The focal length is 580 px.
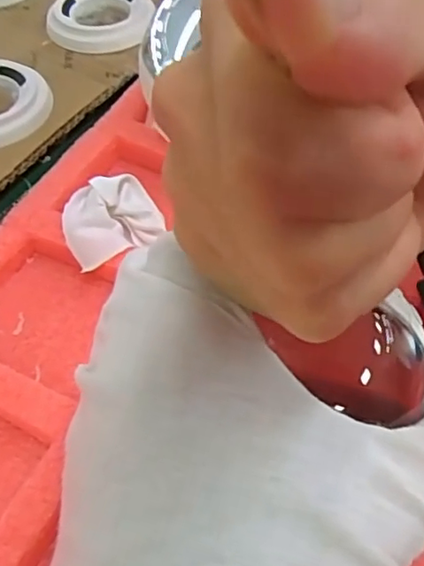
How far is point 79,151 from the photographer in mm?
272

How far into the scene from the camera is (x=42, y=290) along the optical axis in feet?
0.793

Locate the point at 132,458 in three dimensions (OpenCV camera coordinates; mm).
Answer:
(-17, 38, 126)

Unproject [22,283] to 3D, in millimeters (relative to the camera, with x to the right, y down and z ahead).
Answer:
(-80, 0, 244)

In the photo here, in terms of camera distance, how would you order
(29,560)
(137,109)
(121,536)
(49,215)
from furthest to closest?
(137,109)
(49,215)
(29,560)
(121,536)

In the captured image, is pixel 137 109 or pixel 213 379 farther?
pixel 137 109

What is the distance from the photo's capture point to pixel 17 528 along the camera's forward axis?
6.82 inches

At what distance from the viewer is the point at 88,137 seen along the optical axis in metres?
0.279

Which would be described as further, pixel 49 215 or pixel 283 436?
pixel 49 215

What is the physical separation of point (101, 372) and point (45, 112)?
0.228 metres

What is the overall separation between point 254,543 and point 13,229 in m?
0.176

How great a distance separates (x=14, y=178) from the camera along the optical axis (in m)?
0.305

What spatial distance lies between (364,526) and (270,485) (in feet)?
0.076

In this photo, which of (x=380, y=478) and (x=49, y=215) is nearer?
(x=380, y=478)

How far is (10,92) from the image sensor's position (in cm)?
33.4

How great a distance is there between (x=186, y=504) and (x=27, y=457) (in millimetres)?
102

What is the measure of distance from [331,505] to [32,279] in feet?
0.539

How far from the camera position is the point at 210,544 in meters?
0.116

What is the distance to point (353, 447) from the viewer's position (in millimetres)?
137

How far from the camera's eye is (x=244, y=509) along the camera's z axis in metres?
0.120

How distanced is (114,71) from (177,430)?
281 millimetres

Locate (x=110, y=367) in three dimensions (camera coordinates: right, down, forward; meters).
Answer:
(-0.024, 0.020, 0.139)

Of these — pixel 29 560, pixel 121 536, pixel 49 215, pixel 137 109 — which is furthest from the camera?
pixel 137 109
